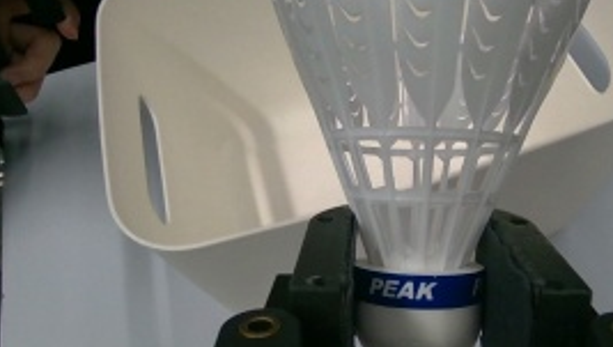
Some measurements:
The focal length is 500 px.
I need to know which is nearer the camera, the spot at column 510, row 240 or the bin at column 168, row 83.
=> I'd say the spot at column 510, row 240.
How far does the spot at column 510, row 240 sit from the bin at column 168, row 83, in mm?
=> It comes to 285 millimetres.
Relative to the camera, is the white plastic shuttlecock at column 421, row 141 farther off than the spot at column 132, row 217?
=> No.
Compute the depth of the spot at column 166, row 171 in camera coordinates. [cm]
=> Looks like 30.0 centimetres.
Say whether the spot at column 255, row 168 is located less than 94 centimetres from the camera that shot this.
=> Yes.
